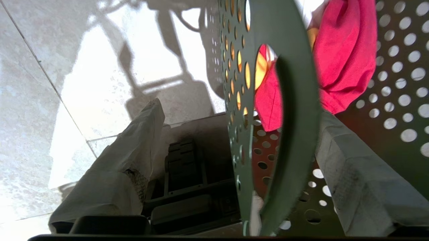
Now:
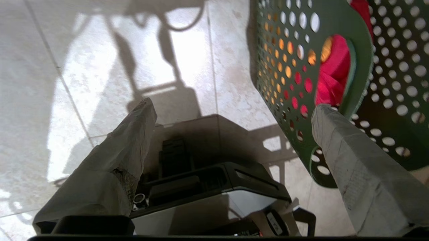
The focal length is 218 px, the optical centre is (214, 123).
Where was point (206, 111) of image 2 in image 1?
[220, 107]
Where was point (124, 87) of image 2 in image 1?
[121, 83]
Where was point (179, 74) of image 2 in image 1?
[186, 66]
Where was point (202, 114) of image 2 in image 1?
[216, 111]
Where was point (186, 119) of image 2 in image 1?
[196, 117]
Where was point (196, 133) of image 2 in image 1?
[209, 132]
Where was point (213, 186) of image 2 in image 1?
[228, 210]
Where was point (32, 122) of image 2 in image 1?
[21, 126]
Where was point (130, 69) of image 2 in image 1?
[125, 60]
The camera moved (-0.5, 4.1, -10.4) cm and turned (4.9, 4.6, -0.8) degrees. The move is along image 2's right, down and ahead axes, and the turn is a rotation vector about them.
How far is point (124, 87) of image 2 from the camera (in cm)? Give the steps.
Same point in image 1: (121, 83)
Lens distortion: small
Without the rotation = (121, 83) rotated by (-4.9, -4.6, 0.8) degrees = (101, 99)
Shift in x = 101 - 124 = -23 px
Pixels from centre = 101 - 214 = -113 px
Depth = (focal length * move right - pixels from centre * move ahead) / shift = (218 * (-0.5) - (-113) * (-10.4)) / (-23) = (-109 - 1175.2) / (-23) = -1284.2 / (-23) = 55.8 cm
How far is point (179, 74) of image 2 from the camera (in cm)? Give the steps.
Same point in image 1: (186, 66)
Lens distortion: small
Without the rotation = (186, 66) rotated by (-4.9, -4.6, 0.8) degrees = (169, 84)
Shift in x = 169 - 179 = -10 px
Pixels from centre = 169 - 214 = -45 px
Depth = (focal length * move right - pixels from centre * move ahead) / shift = (218 * (-0.5) - (-45) * (-10.4)) / (-10) = (-109 - 468) / (-10) = -577 / (-10) = 57.7 cm
